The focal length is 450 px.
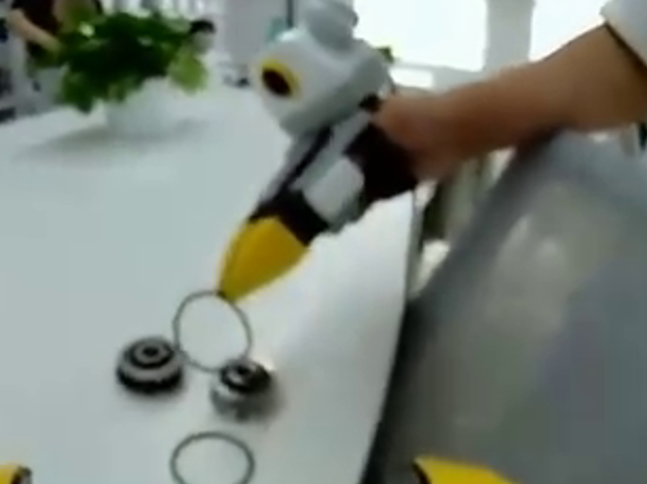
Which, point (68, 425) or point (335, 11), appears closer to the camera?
point (68, 425)

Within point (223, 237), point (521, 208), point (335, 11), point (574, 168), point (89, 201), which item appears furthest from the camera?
point (89, 201)

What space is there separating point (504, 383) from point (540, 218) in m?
0.119

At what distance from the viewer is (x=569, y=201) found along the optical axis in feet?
0.883

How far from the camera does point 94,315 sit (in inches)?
12.60

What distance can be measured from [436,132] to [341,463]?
8.55 inches

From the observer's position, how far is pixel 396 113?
0.292 metres

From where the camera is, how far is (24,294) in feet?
1.081

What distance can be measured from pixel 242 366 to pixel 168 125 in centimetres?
86.2

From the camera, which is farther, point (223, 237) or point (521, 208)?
point (223, 237)

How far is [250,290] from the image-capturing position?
236mm

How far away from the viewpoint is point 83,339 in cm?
29.2

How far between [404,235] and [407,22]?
498.4 centimetres

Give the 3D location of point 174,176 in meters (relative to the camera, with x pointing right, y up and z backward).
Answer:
(-0.222, 0.101, -0.651)

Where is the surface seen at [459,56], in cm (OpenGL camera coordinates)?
(165.6, 208.6, -471.9)

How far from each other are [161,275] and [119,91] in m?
0.586

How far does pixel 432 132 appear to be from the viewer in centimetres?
29.7

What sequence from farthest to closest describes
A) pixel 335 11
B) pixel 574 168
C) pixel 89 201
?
1. pixel 89 201
2. pixel 574 168
3. pixel 335 11

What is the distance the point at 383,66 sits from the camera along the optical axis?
0.271m

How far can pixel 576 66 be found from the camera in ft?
0.918

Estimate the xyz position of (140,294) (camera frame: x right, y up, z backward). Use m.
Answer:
(-0.154, -0.045, -0.358)

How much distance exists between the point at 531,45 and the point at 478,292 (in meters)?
5.285

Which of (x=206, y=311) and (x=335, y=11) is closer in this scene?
(x=335, y=11)
